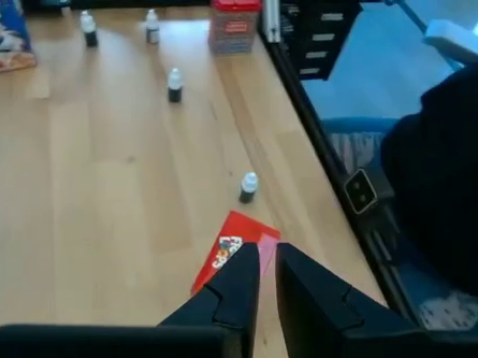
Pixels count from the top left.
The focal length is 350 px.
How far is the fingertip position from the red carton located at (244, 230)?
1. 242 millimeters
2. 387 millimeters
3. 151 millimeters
3. 151 millimeters

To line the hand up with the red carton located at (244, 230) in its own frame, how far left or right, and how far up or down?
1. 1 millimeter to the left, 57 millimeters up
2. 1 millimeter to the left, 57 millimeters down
2. 1 millimeter to the left, 57 millimeters down

